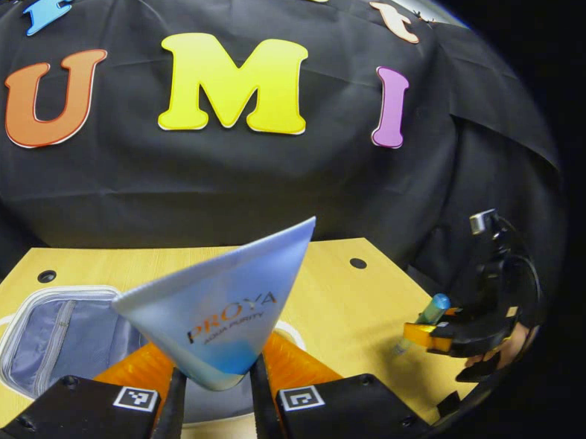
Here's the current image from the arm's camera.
the pale blue skin care tube at x=225, y=303 depth estimate - 2.7 inches
the white suitcase at x=56, y=329 depth estimate - 7.9 inches
the spot at pixel x=213, y=181 depth estimate - 21.0 inches
the spot at pixel x=24, y=266 depth estimate - 12.1 inches
the spot at pixel x=46, y=149 depth estimate - 12.4 inches
the spot at pixel x=91, y=68 depth estimate - 11.6 inches
the spot at pixel x=135, y=279 distance to camera - 16.6 inches
depth at the spot at pixel x=418, y=257 - 35.0 inches
